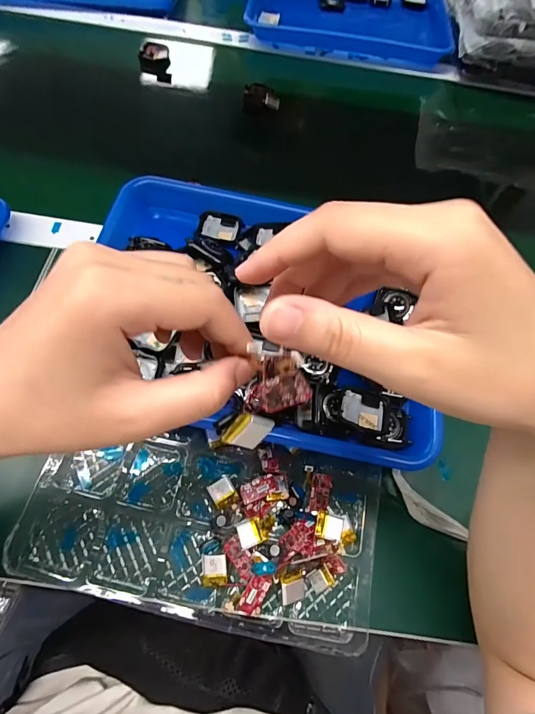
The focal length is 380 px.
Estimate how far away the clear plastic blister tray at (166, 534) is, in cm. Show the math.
Opposite edges: (25, 504), (371, 577)
Real size ≈ 27.0 cm
Size in pixels = √((371 - 25)² + (577 - 504)²) = 354 px
Distance from the camera = focal length × real size / size in pixels = 380 × 27.0 / 354 = 29.0 cm
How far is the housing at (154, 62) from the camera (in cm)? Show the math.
Opposite edges: (159, 42), (159, 82)
Real size ≈ 5.9 cm
Size in pixels = 82 - 42 = 40 px
Distance from the camera = focal length × real size / size in pixels = 380 × 5.9 / 40 = 56.0 cm
